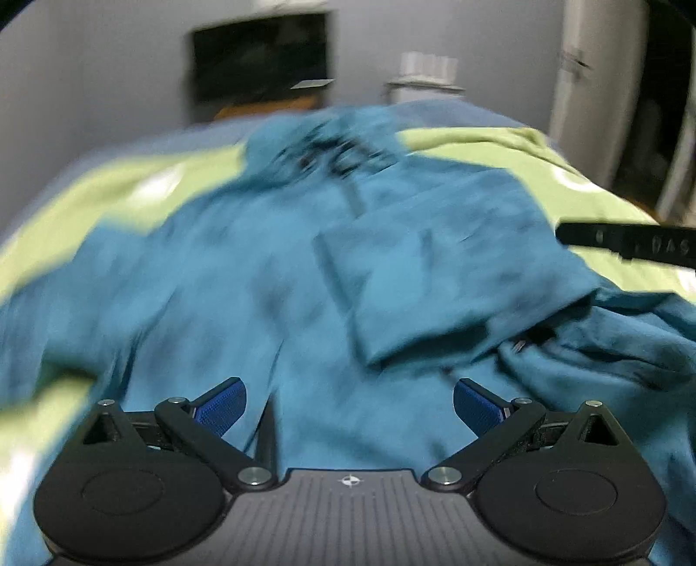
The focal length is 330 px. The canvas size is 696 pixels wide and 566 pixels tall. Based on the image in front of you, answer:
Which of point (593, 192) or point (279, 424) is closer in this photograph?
point (279, 424)

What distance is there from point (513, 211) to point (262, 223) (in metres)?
0.390

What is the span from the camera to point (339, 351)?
297mm

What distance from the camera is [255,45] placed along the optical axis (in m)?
1.323

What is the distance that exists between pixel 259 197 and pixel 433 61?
1.828 meters

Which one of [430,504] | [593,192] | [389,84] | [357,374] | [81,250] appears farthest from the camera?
[389,84]

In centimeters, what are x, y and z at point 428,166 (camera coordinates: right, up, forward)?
(16.3, 27.4, 56.7)

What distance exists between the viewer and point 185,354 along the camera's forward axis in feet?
0.949

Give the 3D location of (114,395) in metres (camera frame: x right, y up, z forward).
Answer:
(-0.209, -0.077, 0.240)

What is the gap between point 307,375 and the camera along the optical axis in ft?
0.901

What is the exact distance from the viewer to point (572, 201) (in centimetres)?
49.2

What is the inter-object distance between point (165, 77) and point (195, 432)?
2.307 meters

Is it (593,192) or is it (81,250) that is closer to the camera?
(81,250)

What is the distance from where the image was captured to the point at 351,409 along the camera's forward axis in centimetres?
23.4

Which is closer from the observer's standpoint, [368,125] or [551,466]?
[551,466]

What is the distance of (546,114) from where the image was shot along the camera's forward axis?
1.690m

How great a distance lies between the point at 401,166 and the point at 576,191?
0.364 meters

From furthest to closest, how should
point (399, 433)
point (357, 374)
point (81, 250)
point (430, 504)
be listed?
point (81, 250) > point (357, 374) > point (399, 433) > point (430, 504)

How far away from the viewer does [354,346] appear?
1.005ft

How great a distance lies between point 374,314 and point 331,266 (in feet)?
0.318

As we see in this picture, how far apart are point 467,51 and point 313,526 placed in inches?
90.70

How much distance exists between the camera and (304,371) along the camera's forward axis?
0.913ft

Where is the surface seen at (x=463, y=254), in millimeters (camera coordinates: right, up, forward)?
(157, 72, 401)
